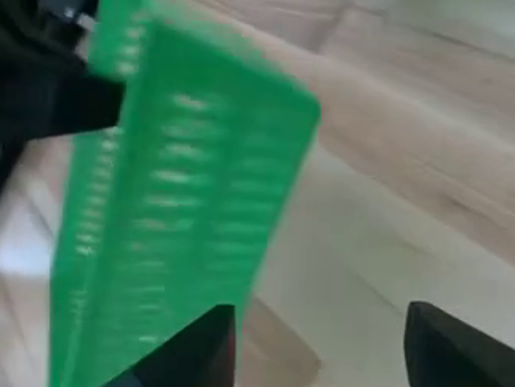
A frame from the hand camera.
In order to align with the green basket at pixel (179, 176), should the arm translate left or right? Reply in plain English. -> Horizontally, the green basket at pixel (179, 176) is offset from the gripper to the left.
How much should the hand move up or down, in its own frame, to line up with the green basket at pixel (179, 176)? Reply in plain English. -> For the arm to point straight at the green basket at pixel (179, 176), its up/down shift in the end effector's frame is 2.2cm up.
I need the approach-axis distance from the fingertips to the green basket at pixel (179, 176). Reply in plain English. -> Counting only the direction the gripper points, the green basket at pixel (179, 176) is ahead of the jaw tips by 4.1cm.
